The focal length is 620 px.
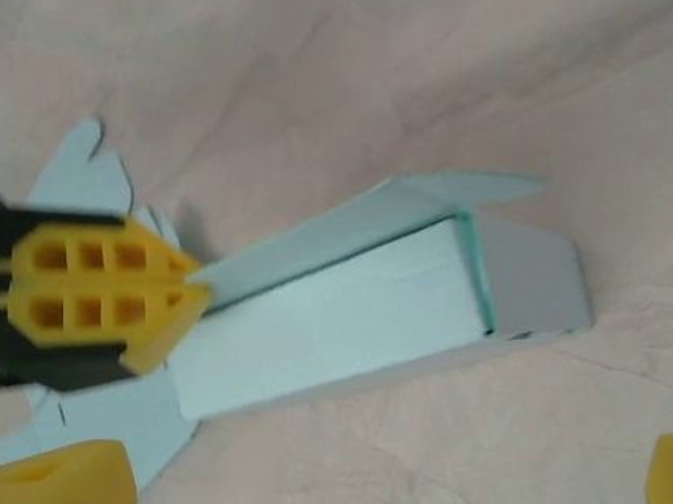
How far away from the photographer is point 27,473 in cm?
8.3

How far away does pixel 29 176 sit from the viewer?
65.6cm

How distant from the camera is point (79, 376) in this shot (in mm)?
209

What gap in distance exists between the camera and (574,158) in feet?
0.904

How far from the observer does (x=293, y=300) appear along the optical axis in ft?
0.744

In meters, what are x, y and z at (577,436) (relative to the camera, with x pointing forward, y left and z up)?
(0.262, -0.104, -0.080)

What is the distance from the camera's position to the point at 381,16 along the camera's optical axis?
1.191 feet

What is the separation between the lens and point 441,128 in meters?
0.326

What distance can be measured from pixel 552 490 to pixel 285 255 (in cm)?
16.3

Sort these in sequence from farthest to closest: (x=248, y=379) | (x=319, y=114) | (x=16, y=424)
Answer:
(x=16, y=424) > (x=319, y=114) > (x=248, y=379)

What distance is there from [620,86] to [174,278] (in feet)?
0.672

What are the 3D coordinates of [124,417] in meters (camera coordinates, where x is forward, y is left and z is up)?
(0.486, 0.161, -0.126)

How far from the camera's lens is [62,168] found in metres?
0.603

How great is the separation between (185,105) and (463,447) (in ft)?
1.089

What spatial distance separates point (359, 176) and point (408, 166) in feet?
0.114

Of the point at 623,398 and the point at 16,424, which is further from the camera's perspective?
the point at 16,424

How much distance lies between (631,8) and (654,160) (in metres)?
0.072

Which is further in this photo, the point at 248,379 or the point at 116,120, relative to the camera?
the point at 116,120

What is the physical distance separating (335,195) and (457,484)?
0.173 metres

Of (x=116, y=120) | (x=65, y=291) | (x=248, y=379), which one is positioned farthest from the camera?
(x=116, y=120)

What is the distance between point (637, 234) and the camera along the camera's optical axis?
25.4cm

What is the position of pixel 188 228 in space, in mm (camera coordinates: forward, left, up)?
(463, 108, 18)

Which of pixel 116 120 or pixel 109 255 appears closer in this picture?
pixel 109 255
